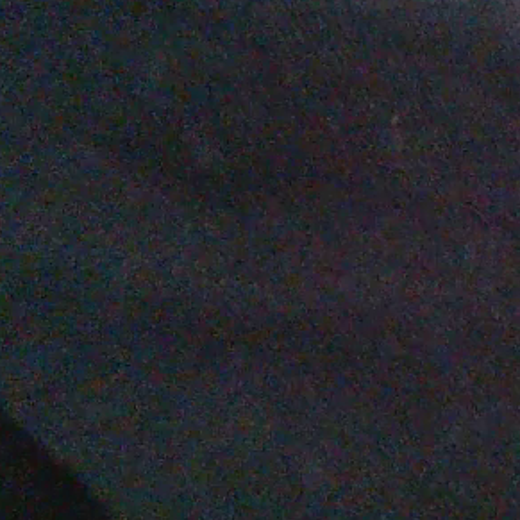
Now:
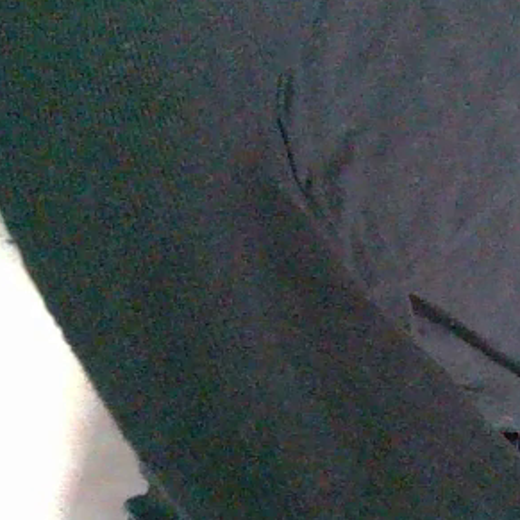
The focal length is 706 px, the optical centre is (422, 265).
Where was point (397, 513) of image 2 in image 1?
on the gripper
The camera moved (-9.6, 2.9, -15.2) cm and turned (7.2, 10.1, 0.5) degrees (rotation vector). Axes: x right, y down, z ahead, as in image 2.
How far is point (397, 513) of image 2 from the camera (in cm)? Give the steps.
In image 1: it moves with the camera, so can't triangulate
Depth ≈ 7.7 cm
